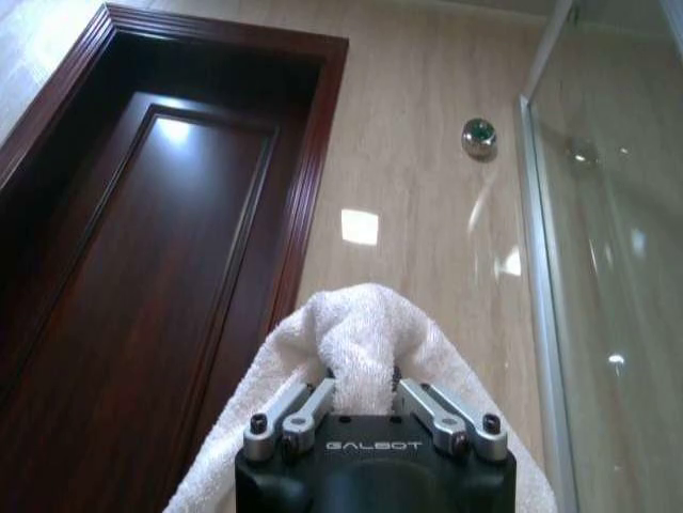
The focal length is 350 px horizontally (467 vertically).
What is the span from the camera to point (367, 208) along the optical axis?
33.22 inches

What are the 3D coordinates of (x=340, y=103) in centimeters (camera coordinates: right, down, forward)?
(-1.1, -33.7, 98.5)

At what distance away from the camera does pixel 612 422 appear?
0.566m

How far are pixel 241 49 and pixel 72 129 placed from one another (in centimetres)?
50.3

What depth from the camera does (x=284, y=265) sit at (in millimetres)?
761

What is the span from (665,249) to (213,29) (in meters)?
1.154

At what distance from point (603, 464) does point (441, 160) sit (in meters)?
0.587

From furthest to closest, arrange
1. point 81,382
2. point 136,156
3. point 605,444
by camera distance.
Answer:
point 136,156 > point 81,382 > point 605,444

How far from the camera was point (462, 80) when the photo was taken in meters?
1.031

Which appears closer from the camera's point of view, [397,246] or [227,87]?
[397,246]

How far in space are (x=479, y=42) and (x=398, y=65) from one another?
0.284m

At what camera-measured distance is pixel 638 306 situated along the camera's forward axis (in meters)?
0.518

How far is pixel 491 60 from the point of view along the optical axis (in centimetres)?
107.2

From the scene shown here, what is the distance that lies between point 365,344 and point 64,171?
1.122 metres

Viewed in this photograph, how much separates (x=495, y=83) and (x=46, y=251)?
1282 mm

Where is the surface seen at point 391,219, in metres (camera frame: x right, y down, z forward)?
(0.111, -0.076, 0.834)

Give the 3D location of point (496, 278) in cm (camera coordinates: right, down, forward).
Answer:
(33.9, 2.8, 77.4)

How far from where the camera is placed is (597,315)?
2.082 ft

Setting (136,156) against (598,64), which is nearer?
(598,64)

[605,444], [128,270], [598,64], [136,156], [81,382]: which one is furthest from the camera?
[136,156]

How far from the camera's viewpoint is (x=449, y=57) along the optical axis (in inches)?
42.40

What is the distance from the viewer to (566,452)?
1.982ft

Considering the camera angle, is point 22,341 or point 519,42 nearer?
point 22,341
